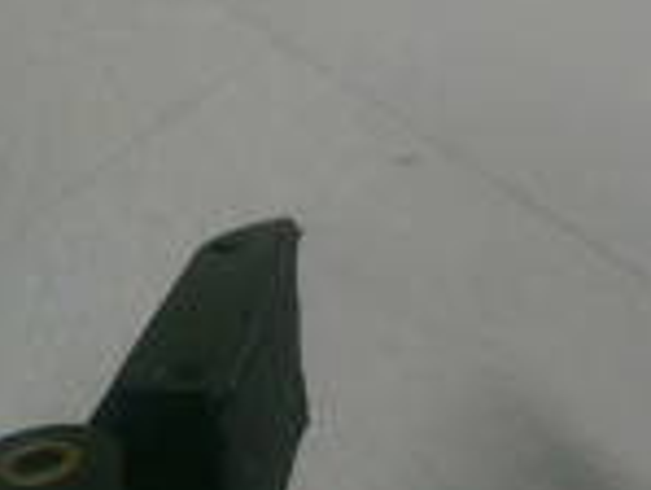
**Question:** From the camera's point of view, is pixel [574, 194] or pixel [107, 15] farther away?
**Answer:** Pixel [107, 15].

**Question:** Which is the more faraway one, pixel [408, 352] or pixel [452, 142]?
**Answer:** Pixel [452, 142].

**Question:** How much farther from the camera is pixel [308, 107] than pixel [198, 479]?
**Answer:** 3.7 in.

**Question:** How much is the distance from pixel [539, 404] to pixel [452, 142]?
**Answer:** 2.0 in.

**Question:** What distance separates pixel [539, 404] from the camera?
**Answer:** 5.2 in.

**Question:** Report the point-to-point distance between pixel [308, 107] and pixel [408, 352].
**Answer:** 2.0 in.

